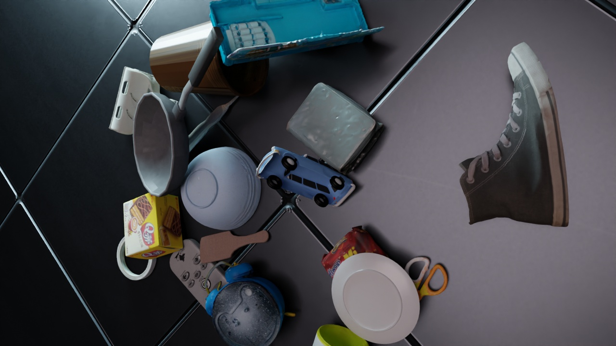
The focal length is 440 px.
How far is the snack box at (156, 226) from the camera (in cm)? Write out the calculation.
Edges: (147, 193), (147, 259)
Real size across the view: about 12.3 cm
Size in pixels = 259 - 193 = 66 px
Distance = focal length * real size / size in pixels = 440 * 12.3 / 66 = 82.0 cm
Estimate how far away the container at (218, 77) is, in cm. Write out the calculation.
Edges: (149, 54), (268, 61)
Real size across the view: about 20.3 cm
Size in pixels = sqrt((268 - 149)^2 + (61 - 54)^2) = 119 px
Distance = focal length * real size / size in pixels = 440 * 20.3 / 119 = 75.1 cm
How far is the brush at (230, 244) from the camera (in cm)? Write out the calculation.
Edges: (199, 252), (269, 235)
Real size across the view: about 12.6 cm
Size in pixels = sqrt((269 - 199)^2 + (252 - 235)^2) = 72 px
Distance = focal length * real size / size in pixels = 440 * 12.6 / 72 = 77.0 cm
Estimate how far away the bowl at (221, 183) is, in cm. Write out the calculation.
Edges: (221, 147), (220, 230)
Real size across the view: about 14.5 cm
Size in pixels = sqrt((221 - 220)^2 + (230 - 147)^2) = 83 px
Distance = focal length * real size / size in pixels = 440 * 14.5 / 83 = 76.9 cm
